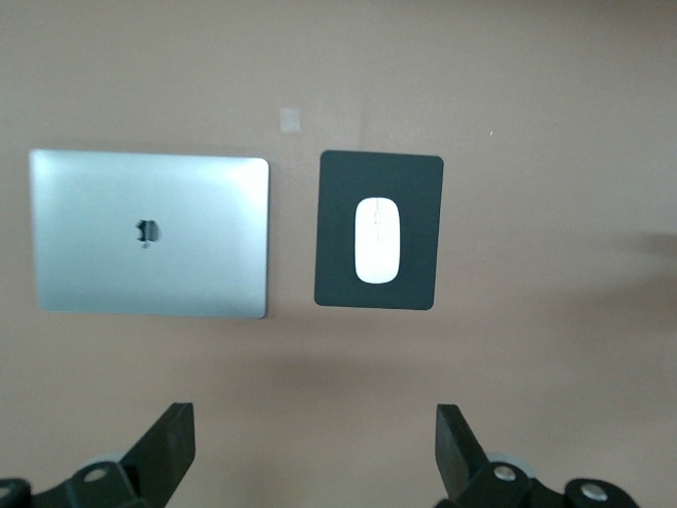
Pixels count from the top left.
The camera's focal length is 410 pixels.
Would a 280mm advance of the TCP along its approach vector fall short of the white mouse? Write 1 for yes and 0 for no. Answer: 1
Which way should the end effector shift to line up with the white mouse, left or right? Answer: right
